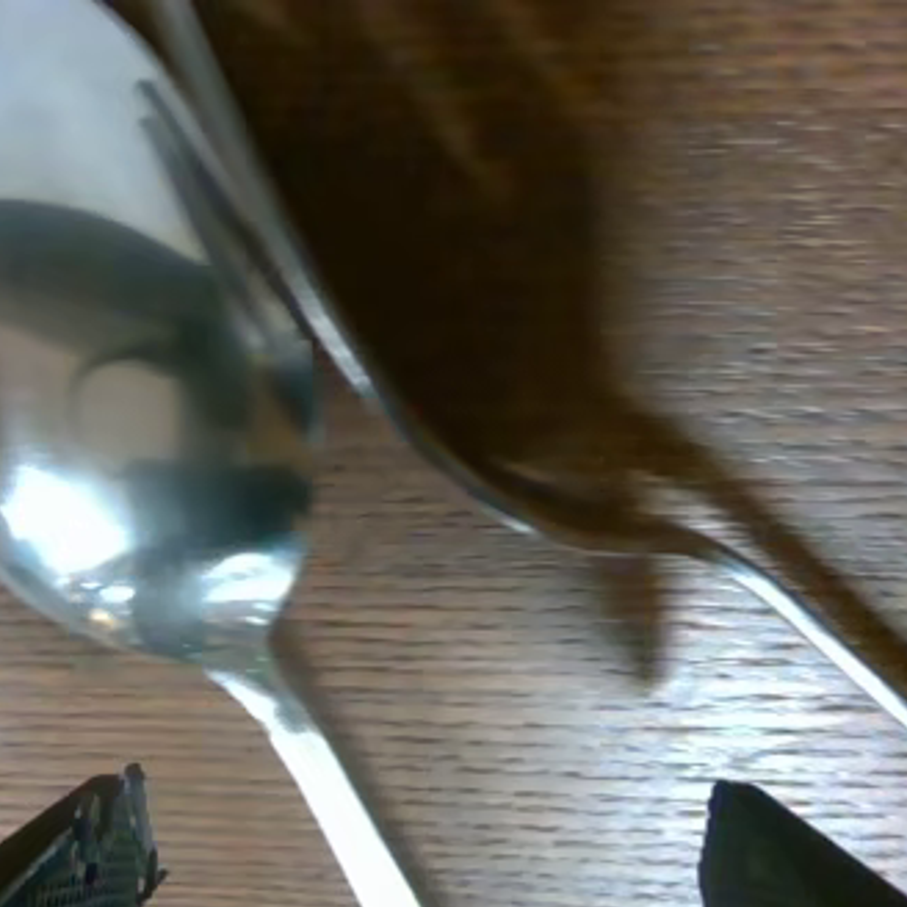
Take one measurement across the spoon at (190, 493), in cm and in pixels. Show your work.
True size: about 3.5 cm
Endpoints: (5, 582), (317, 433)
Apparent size = sqrt((317 - 5)^2 + (582 - 433)^2) = 346 px
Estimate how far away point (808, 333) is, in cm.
9.0
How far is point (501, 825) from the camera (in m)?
0.12
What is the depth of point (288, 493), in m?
0.09
